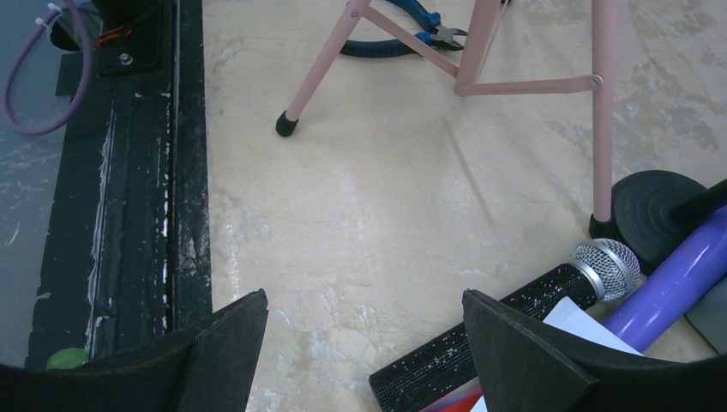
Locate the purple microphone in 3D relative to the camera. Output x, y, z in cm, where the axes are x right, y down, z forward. (24.8, 4.6, 28.2)
